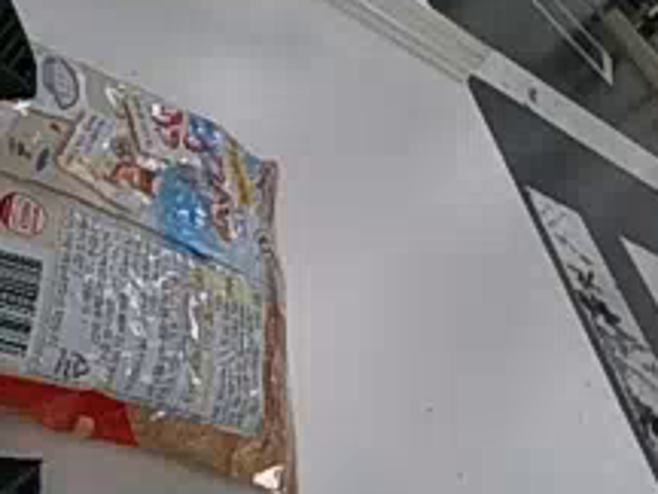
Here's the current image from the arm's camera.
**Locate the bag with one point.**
(132, 291)

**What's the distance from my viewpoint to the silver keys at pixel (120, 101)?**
Silver keys not found.

